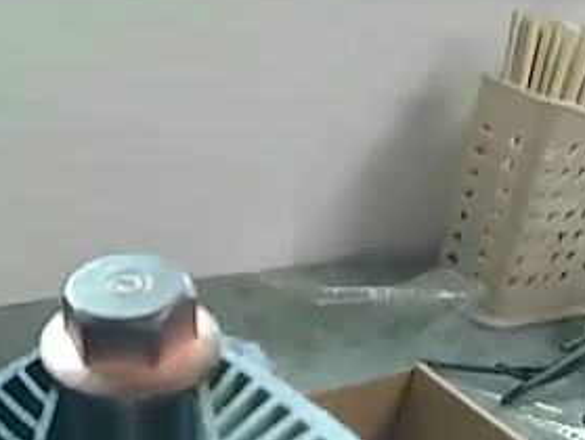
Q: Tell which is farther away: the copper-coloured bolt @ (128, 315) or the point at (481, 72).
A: I think the point at (481, 72).
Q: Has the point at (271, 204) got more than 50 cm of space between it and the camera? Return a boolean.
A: true
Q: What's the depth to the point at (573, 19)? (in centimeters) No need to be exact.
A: Maybe 76 cm.
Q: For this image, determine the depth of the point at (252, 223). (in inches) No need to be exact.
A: That's 26 in.
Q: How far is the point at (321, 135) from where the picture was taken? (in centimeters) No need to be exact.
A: Around 66 cm.
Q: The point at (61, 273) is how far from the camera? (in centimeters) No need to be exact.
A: Estimated at 58 cm.
